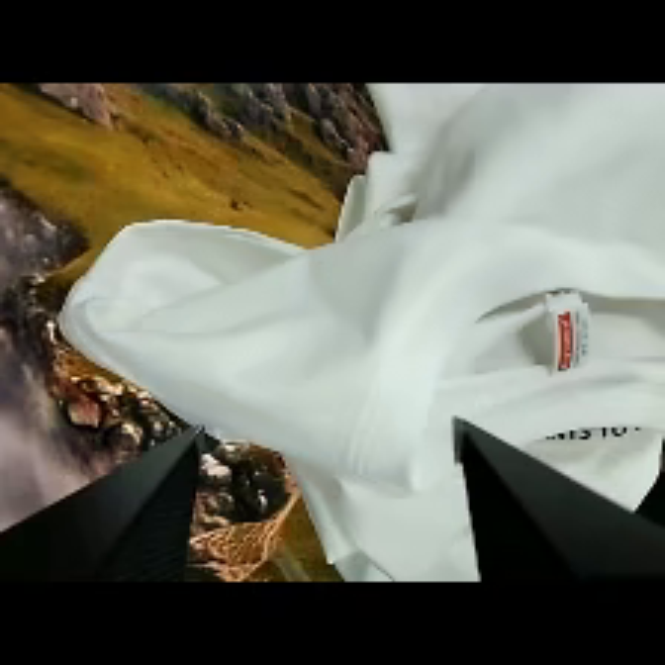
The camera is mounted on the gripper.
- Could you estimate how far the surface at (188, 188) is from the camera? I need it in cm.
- 34.8cm.
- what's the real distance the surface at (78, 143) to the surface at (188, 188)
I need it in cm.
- 5.4cm.
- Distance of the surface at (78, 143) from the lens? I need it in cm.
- 33.0cm.
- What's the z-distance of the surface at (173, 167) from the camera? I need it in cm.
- 34.6cm.
